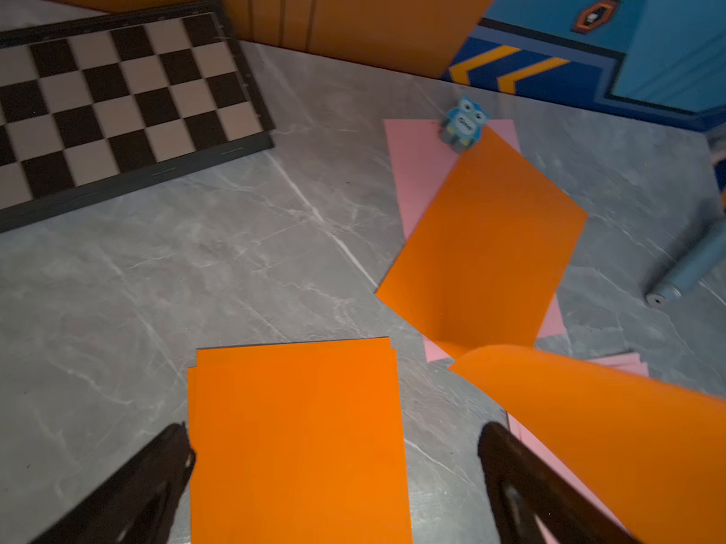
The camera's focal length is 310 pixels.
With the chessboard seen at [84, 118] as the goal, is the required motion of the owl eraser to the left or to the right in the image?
left
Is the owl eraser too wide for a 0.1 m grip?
no
